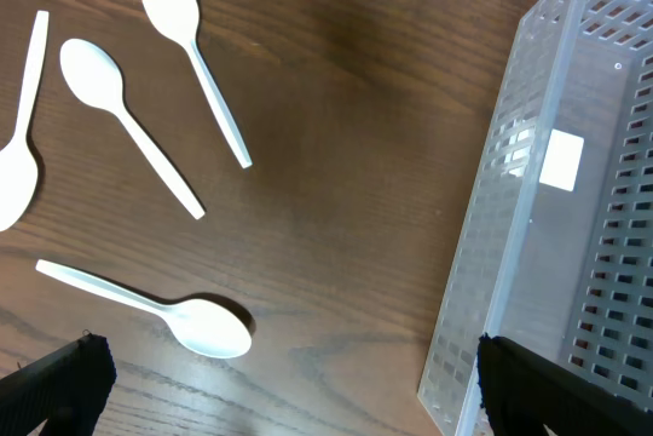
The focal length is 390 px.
The distance from the fingertips to the white plastic spoon near column 175, row 28 is 28.1 centimeters.
